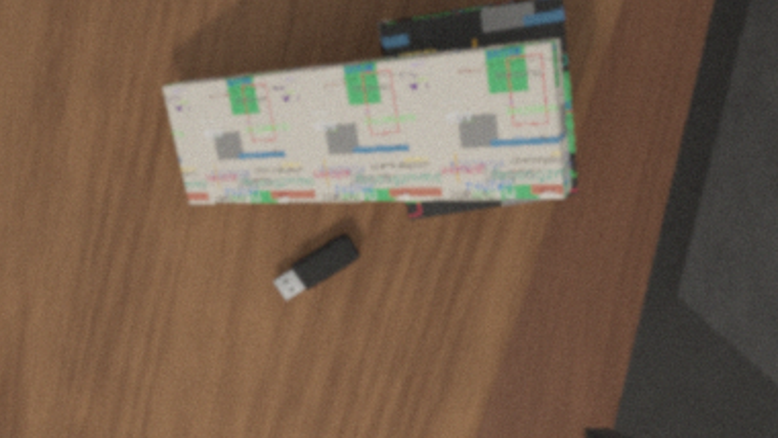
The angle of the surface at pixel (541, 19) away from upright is 90°.
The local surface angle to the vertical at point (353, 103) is 62°.
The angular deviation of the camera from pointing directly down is 17°.
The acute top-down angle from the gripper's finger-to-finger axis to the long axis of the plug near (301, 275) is 31°.
